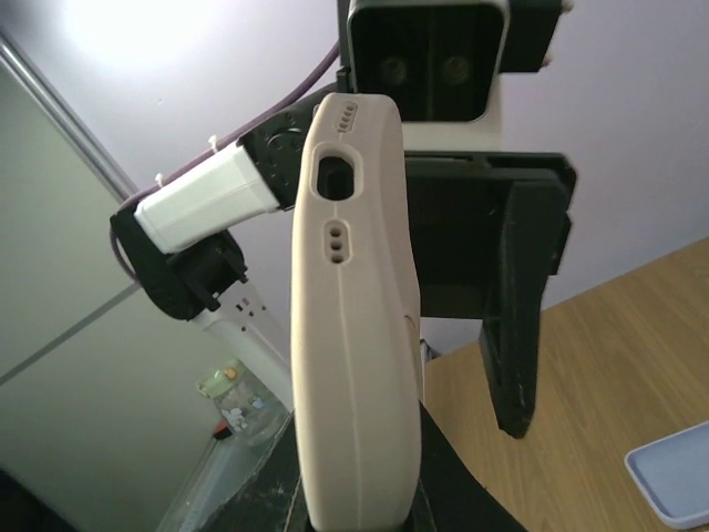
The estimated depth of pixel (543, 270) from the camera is 130 millimetres.
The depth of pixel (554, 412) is 514 millimetres.
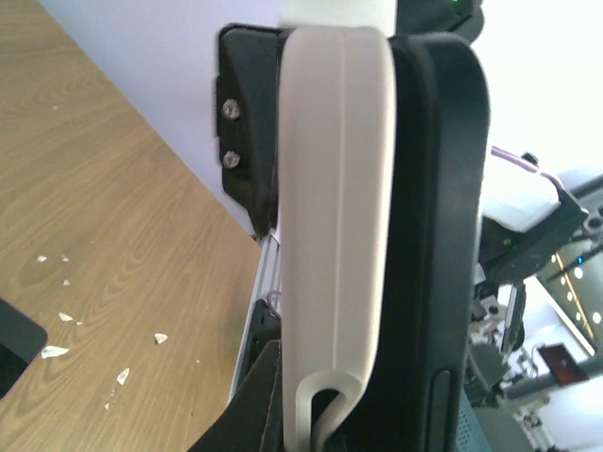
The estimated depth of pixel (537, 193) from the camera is 356 millimetres.
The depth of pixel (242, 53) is 127 millimetres.
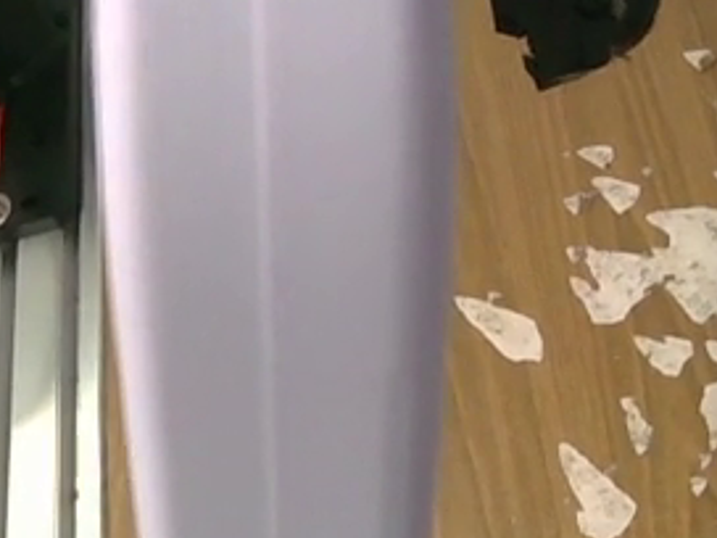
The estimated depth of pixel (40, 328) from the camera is 412 millimetres.
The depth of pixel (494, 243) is 374 millimetres.
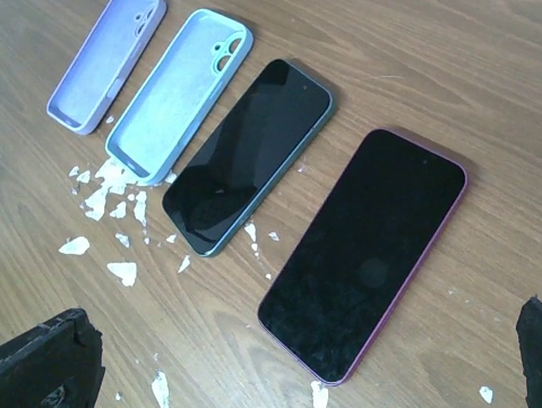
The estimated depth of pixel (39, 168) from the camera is 454 millimetres.
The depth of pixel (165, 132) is 372 millimetres.
